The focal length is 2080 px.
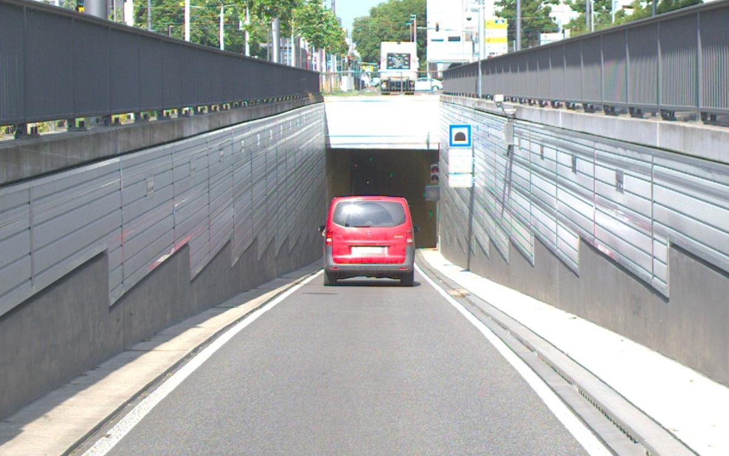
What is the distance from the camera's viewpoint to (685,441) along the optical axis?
1241cm

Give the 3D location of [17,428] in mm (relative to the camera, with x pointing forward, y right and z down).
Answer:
(12706, -2109, 1210)

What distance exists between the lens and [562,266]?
102 feet

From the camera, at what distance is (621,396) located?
15446 mm

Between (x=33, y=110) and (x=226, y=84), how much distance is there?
17.3 m

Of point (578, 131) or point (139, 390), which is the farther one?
point (578, 131)

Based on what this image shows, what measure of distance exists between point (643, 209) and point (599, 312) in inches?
185

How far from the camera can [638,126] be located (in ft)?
71.6

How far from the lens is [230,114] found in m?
32.1

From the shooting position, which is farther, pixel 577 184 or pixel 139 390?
pixel 577 184

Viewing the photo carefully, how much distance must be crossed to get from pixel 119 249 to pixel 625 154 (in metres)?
7.06

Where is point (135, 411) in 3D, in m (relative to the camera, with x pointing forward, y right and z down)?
(13.83, -1.52, 1.20)

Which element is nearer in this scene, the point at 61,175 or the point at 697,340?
the point at 61,175

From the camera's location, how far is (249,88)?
3686 centimetres

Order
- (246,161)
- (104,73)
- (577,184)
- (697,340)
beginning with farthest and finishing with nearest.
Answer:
(246,161)
(577,184)
(104,73)
(697,340)

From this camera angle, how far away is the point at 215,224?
2694cm

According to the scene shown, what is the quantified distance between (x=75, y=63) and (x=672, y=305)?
5.86 m

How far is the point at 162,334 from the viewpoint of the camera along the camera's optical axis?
20.7 metres

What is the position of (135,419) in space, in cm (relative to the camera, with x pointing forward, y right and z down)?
(1367, -150, 124)

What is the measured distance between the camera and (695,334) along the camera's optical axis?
17607 mm

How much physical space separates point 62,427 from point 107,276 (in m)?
4.25

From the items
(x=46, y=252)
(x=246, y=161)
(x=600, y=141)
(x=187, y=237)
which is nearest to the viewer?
(x=46, y=252)

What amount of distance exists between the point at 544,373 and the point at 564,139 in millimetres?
13532
